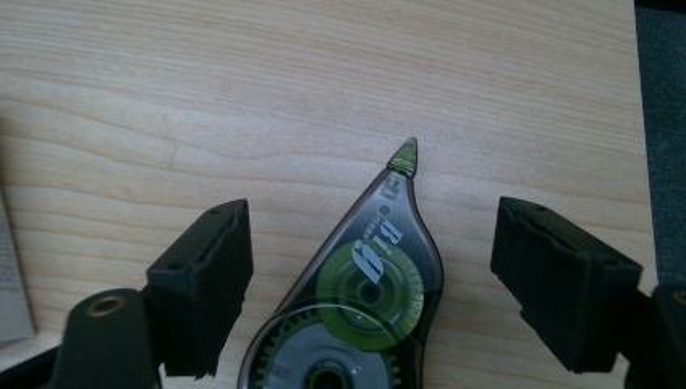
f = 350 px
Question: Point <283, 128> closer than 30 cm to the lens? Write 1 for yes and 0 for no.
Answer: 1

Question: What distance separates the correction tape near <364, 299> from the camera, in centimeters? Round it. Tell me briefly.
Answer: 10 cm or so.

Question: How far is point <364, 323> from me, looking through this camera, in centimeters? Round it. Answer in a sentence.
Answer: Point <364, 323> sits about 8 cm away.

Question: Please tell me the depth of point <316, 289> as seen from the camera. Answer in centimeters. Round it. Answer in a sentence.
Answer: I'd say 9 cm.

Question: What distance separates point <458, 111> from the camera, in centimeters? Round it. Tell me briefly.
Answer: Close to 14 cm.

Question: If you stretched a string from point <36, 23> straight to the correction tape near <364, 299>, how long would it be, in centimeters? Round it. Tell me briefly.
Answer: Just about 17 cm.

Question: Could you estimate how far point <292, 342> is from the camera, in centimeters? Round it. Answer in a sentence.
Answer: I'd say 9 cm.

